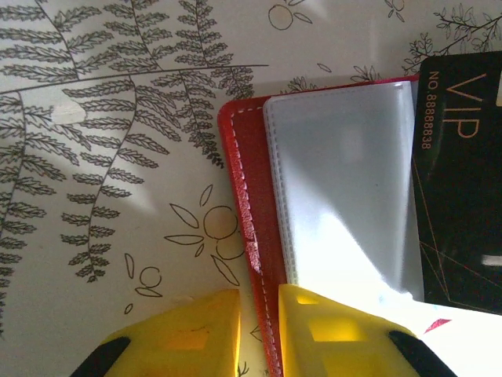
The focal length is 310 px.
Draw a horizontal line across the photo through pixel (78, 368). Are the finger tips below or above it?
above
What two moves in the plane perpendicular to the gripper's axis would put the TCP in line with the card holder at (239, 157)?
6 millimetres left, then 42 millimetres up
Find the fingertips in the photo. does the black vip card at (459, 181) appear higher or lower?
higher
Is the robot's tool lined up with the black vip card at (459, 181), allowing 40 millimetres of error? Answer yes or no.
no
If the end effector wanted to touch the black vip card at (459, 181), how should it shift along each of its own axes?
66 millimetres right, then 31 millimetres up, then 22 millimetres forward
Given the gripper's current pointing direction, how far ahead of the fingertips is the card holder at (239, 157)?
roughly 12 millimetres
